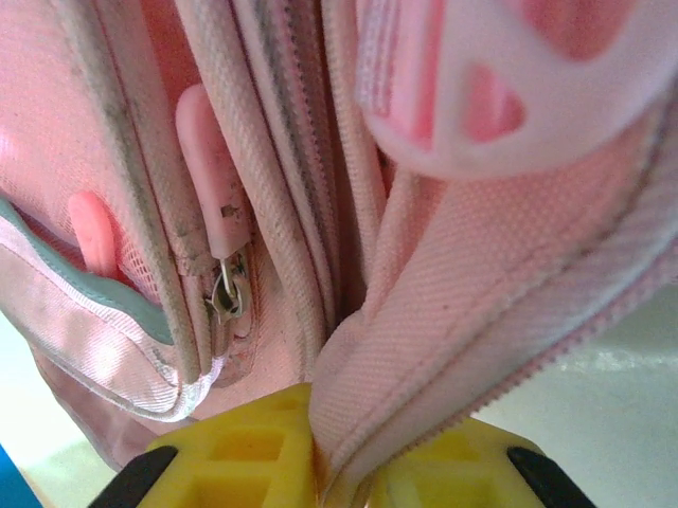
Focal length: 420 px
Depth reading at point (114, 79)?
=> 7.0 centimetres
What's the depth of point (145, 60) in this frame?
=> 7.1 centimetres
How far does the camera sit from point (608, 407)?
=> 8.9 centimetres
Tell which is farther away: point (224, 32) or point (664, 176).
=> Point (224, 32)
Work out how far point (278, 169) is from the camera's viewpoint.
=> 7.3 centimetres
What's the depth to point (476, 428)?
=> 7.0 centimetres
